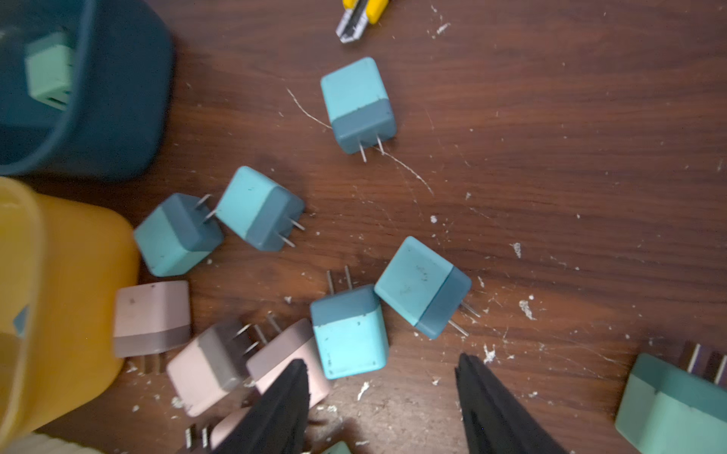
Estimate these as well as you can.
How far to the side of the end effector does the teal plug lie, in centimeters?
1.7 to the left

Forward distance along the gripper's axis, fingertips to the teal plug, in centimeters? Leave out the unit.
5.2

